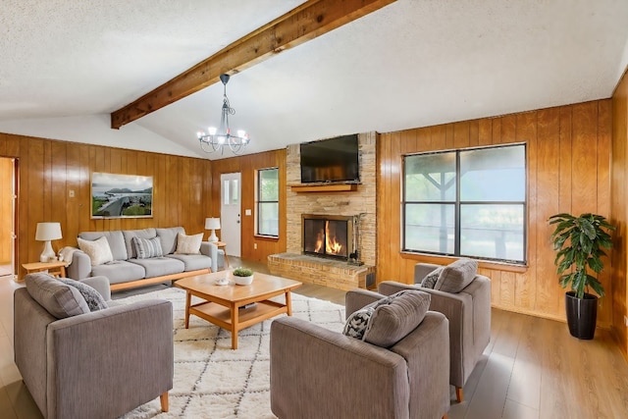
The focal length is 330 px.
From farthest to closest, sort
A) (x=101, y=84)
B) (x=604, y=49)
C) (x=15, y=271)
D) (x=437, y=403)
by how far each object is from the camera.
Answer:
(x=15, y=271) → (x=101, y=84) → (x=604, y=49) → (x=437, y=403)

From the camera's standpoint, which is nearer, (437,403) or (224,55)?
(437,403)

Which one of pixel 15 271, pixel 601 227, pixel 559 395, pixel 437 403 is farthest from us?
pixel 15 271

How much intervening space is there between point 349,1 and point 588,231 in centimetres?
294

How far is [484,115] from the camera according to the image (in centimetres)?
409

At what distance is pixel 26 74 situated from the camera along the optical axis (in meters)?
3.12

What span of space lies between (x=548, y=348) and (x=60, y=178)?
7.22 m

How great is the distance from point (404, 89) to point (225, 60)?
207 cm

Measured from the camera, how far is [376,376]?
1.37 meters

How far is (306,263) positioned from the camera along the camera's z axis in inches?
211

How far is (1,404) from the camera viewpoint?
6.76 ft

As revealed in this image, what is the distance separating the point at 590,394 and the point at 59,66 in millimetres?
5119

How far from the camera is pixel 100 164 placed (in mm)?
6066

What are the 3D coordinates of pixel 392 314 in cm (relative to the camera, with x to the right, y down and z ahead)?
(37, 49, 151)

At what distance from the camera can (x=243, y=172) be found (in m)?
7.30

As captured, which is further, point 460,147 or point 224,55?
point 460,147

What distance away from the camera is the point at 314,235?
592cm

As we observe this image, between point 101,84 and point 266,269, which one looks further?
point 266,269

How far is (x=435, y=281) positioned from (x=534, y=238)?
7.09 ft

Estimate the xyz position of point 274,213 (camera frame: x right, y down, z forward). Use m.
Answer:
(-0.85, 0.08, 6.95)

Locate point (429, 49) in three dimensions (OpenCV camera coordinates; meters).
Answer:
(1.09, -1.51, 3.07)

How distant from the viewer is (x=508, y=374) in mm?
2504

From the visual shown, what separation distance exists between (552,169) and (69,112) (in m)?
6.91
